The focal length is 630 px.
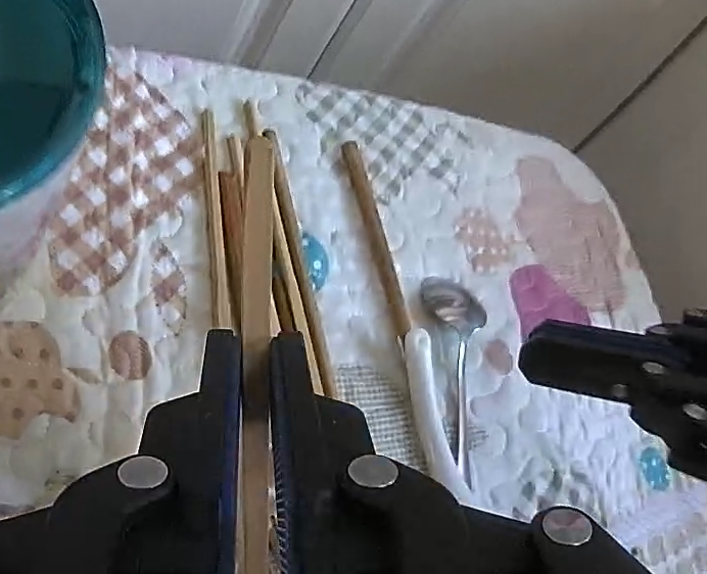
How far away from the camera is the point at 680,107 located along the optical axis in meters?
0.714

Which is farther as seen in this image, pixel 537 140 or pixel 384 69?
pixel 384 69

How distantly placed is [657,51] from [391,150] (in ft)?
1.708

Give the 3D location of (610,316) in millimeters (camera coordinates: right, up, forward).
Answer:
(187, -25, 431)

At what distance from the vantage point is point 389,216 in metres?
0.366

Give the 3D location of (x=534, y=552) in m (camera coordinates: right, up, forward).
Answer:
(0.023, -0.033, 0.070)

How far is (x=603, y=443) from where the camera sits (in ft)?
1.209

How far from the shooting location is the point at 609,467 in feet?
1.187

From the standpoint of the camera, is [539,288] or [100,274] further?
[539,288]

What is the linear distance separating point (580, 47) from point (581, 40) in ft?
0.038

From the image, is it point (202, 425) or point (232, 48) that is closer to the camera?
point (202, 425)

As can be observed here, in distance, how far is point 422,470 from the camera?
0.299 meters

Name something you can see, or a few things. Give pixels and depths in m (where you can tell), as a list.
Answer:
- single wooden chopstick [255,455]
- quilted bench cover [565,189]: 0.474 m

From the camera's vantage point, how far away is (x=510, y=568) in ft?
0.229

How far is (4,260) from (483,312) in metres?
0.272

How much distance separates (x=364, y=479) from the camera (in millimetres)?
79

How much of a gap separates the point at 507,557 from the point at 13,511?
199mm

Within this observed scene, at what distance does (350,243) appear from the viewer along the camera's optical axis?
13.49 inches
